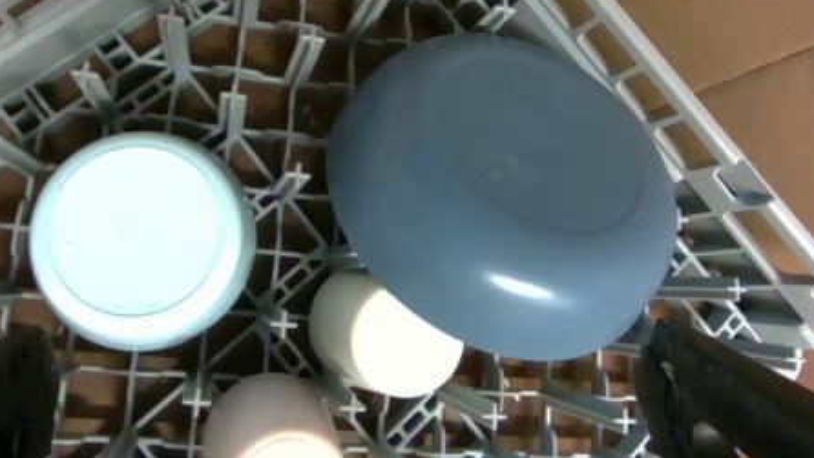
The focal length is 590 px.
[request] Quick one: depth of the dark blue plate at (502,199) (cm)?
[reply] 27.9 centimeters
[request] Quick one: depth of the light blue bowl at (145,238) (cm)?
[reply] 28.1 centimeters
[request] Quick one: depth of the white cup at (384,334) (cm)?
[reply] 28.4 centimeters
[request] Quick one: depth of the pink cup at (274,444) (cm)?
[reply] 26.0 centimeters
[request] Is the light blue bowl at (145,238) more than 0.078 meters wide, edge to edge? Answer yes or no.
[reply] yes
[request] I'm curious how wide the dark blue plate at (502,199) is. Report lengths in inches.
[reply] 7.1 inches
